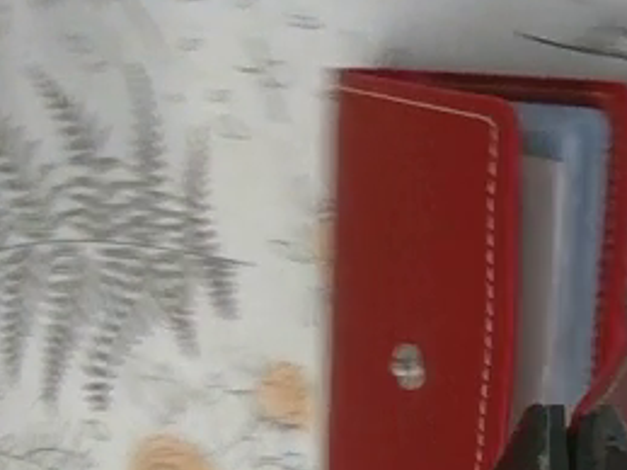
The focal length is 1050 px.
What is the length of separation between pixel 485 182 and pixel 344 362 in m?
0.057

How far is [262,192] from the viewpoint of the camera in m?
0.271

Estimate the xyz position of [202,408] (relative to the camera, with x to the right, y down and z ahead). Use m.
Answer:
(-0.028, 0.047, 0.294)

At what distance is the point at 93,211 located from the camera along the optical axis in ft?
1.032

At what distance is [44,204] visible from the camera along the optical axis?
32.8 cm

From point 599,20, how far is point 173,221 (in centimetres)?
13.3

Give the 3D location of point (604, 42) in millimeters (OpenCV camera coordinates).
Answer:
(57, -39, 203)

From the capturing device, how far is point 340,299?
210mm

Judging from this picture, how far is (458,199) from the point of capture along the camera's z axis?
0.177 meters

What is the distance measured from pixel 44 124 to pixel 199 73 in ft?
0.209

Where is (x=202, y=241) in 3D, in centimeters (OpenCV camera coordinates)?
(-2.7, 0.2, 28.7)

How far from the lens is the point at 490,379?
0.175m

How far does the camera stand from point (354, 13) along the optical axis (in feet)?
0.804

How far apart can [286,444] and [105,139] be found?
3.84 inches

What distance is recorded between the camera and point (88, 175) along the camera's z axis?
0.314 meters

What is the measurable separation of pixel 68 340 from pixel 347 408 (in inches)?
5.45

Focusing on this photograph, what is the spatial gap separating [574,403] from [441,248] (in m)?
0.037

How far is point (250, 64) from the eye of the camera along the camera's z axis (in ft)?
0.880
